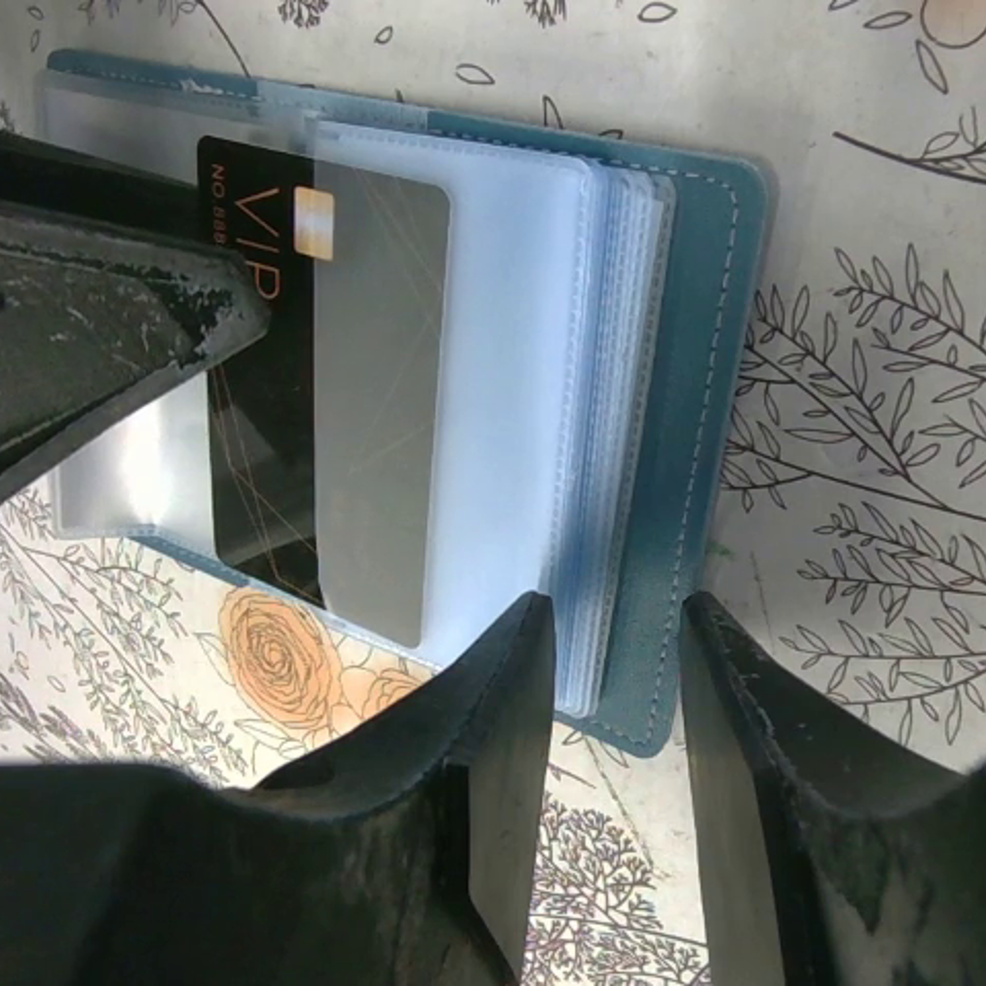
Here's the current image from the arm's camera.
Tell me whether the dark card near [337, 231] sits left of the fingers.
yep

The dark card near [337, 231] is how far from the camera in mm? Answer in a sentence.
It's 145 mm away.

